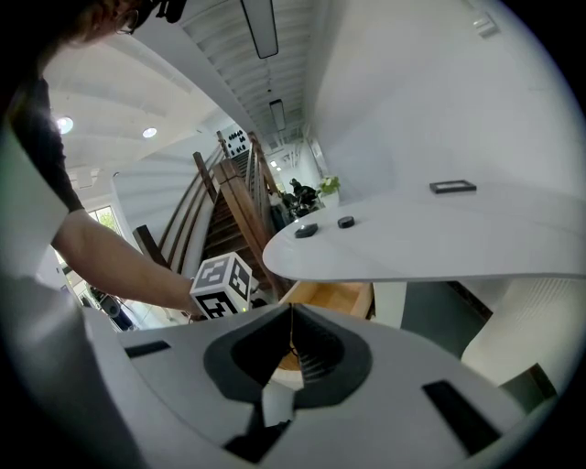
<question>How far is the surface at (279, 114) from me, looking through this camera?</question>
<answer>That's 200.4 cm.</answer>
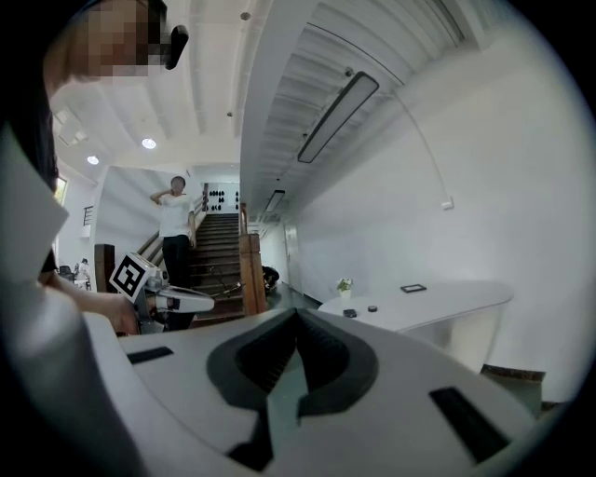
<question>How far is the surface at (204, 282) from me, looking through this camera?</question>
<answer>That's 188.4 cm.</answer>
